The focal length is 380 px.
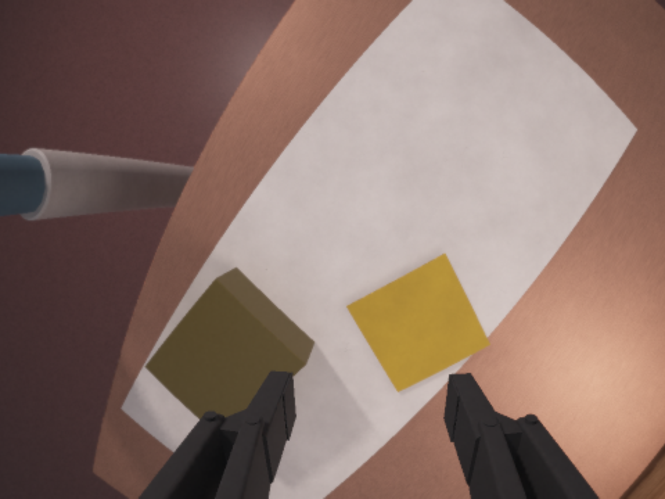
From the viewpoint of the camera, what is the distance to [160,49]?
1159 mm

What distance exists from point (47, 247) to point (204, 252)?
1.459m

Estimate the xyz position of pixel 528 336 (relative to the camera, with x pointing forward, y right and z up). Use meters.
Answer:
(0.348, 0.202, -0.091)

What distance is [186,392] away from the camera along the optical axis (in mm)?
335

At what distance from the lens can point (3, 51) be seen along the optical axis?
1.234 metres

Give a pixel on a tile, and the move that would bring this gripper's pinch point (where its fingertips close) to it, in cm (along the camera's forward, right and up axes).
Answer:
(420,323), offset (20.2, 6.9, -0.9)

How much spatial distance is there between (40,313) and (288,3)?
166.4cm

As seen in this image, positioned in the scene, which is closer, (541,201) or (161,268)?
(541,201)

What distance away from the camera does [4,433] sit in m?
1.578

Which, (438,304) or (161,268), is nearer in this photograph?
(438,304)

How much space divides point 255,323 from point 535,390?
306mm

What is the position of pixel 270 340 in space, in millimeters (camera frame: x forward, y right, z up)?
(317, -54, -78)

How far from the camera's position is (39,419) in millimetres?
1491

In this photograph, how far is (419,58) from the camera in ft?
1.056

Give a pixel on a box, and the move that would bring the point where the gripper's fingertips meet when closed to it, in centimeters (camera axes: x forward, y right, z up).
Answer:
(227, 348), offset (17.1, -11.0, -2.5)

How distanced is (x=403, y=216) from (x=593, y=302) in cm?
23.1

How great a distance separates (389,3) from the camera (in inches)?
12.49

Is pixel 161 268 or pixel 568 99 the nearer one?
pixel 568 99

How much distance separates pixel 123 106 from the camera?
1201 mm
